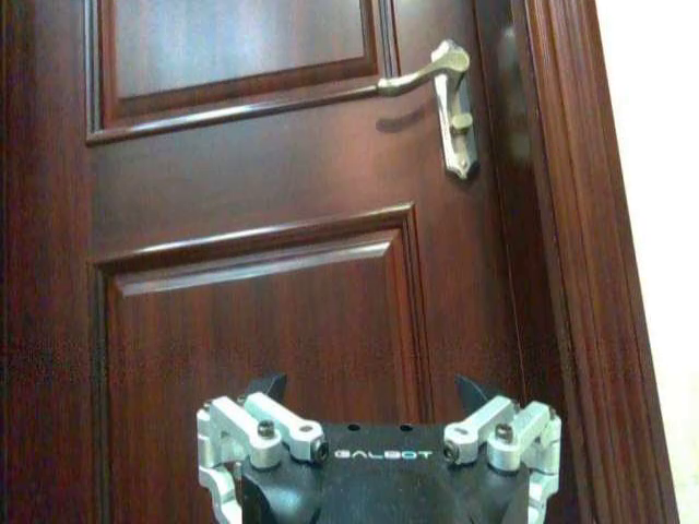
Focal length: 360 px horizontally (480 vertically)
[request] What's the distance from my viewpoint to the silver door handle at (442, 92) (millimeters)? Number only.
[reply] 474
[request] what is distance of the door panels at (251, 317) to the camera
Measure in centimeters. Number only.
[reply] 47.1
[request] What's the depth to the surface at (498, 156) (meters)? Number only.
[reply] 0.448
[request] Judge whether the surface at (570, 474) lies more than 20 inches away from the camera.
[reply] nope
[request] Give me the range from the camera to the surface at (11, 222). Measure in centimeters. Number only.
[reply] 48.9
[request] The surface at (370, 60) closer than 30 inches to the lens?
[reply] yep
